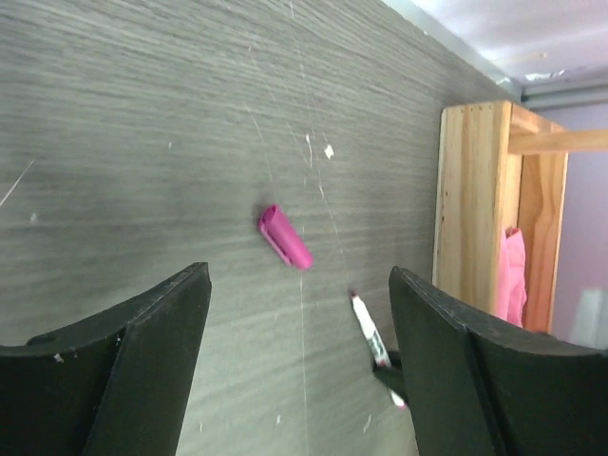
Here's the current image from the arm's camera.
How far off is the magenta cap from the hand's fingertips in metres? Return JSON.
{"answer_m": 0.045}
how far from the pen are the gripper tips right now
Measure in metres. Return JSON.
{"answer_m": 0.140}
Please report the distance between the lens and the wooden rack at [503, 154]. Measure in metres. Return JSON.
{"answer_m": 0.289}
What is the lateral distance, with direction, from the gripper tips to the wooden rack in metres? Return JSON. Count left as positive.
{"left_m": -0.158}
